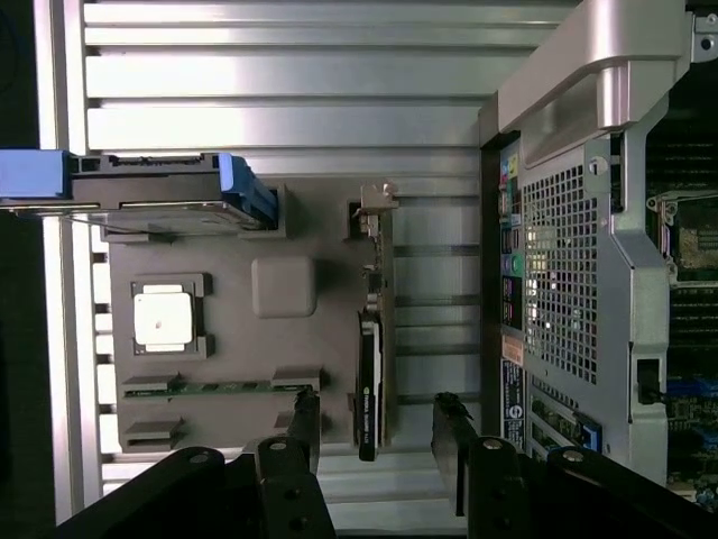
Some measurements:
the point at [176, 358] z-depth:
12.9 inches
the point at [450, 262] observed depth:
13.9 inches
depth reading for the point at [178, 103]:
13.5 inches
